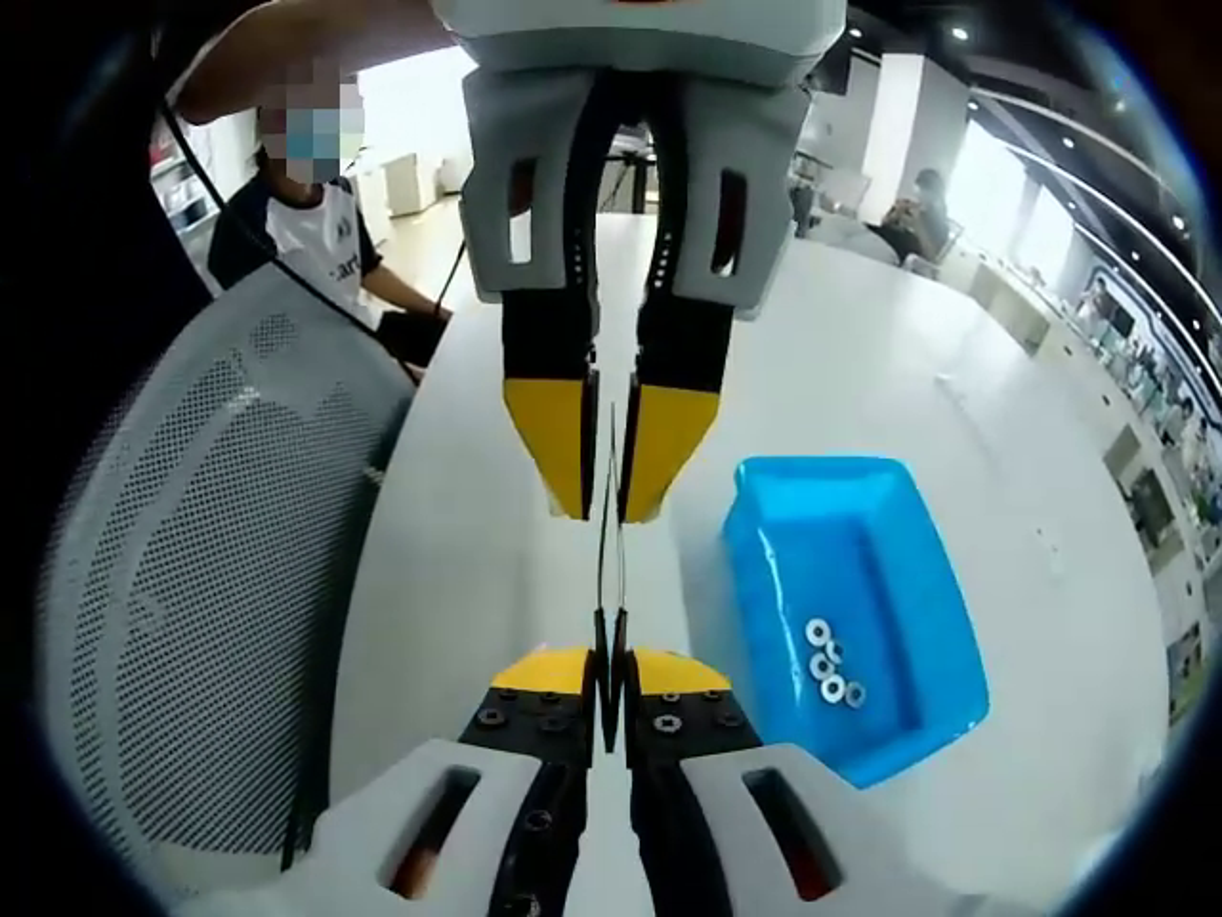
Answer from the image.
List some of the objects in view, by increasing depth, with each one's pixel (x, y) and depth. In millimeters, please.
1. white ring washer: [854, 696]; 161 mm
2. white ring washer: [833, 688]; 166 mm
3. white ring washer: [821, 669]; 173 mm
4. white ring washer: [818, 631]; 189 mm
5. blue plastic tray: [854, 543]; 225 mm

